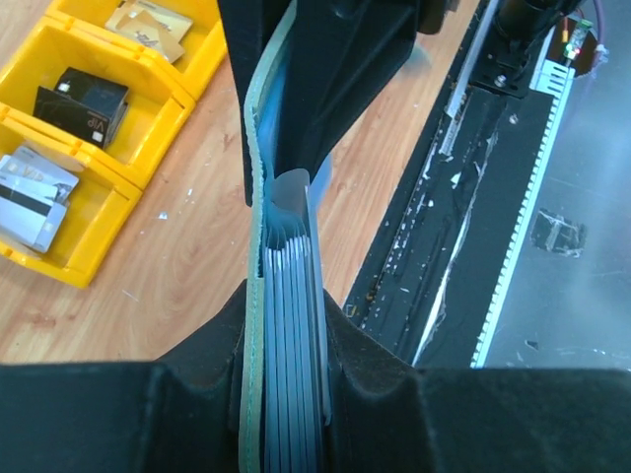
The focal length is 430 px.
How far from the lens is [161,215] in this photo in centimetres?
47.0

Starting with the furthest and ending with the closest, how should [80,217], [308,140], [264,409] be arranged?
[80,217] > [308,140] > [264,409]

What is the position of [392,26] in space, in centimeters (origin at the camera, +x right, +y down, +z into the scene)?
(2.2, -6.1, 12.5)

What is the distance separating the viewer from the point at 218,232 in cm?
46.8

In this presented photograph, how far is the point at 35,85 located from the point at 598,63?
2.220ft

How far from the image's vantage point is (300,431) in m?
0.079

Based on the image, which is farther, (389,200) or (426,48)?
(426,48)

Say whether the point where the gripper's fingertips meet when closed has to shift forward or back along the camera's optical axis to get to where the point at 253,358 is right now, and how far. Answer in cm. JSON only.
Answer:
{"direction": "back", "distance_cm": 6.5}

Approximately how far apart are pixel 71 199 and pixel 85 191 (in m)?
0.018

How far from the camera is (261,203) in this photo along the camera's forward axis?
10.4 cm

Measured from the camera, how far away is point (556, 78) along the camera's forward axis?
1.777ft

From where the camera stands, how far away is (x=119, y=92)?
482mm

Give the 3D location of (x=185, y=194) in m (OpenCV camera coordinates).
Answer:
(-0.148, -0.048, 0.478)

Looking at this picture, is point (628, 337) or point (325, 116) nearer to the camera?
point (325, 116)

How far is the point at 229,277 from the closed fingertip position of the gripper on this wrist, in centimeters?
31.9

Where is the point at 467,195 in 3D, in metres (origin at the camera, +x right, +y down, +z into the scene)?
(0.173, -0.046, 0.494)

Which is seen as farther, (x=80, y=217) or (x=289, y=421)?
(x=80, y=217)

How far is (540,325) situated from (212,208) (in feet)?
1.230

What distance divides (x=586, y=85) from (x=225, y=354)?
613mm

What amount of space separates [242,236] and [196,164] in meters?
0.104

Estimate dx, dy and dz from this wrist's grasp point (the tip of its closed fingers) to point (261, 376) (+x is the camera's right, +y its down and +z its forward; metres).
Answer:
(-0.002, 0.007, -0.067)

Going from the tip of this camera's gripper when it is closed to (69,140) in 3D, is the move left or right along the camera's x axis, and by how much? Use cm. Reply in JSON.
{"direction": "left", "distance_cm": 23.3}

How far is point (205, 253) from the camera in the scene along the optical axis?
461 mm

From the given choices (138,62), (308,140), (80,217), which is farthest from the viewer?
(80,217)

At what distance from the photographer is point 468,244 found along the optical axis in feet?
1.563

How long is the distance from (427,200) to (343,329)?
41.1 centimetres

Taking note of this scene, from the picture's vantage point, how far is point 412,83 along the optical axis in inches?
20.91
